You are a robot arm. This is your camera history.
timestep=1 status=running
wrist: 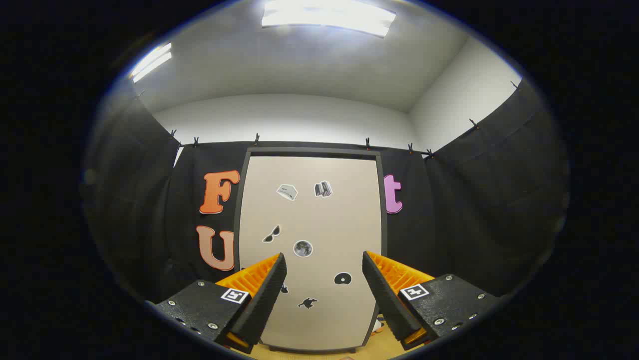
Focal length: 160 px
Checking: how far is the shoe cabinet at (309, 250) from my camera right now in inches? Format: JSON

{"answer_in": 13.3}

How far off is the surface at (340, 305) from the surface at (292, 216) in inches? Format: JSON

{"answer_in": 11.2}

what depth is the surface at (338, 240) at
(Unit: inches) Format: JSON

{"answer_in": 13.7}

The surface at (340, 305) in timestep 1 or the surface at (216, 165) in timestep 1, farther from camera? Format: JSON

{"answer": "surface at (216, 165) in timestep 1"}

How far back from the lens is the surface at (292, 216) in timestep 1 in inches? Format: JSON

{"answer_in": 14.1}

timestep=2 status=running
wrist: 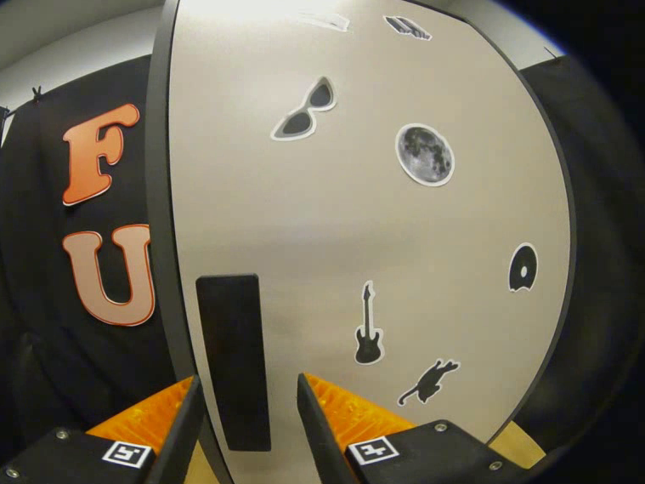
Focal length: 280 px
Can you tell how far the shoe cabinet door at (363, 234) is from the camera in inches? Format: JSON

{"answer_in": 6.5}

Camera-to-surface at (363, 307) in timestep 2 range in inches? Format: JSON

{"answer_in": 6.6}

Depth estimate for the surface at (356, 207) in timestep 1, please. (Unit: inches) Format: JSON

{"answer_in": 14.8}

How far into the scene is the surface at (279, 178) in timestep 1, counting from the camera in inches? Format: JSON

{"answer_in": 15.1}

